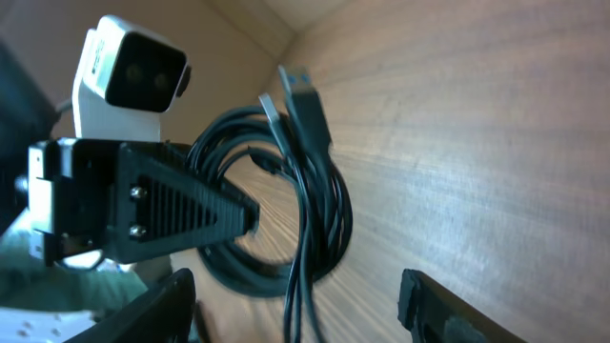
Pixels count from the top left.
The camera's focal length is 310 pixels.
Operator: How far does the spot at <407, 131> lie from the point of view of this shot?
Robot: 36.7cm.
Operator: How far does the spot at <224, 122> lie from the point of view of this shot?
Robot: 15.9cm.
Operator: How far does the spot at <114, 30> lie from the point of view of this shot?
Robot: 15.7cm.
Operator: How far does the spot at <583, 255> lie from the point of view of this shot?
Robot: 19.0cm.
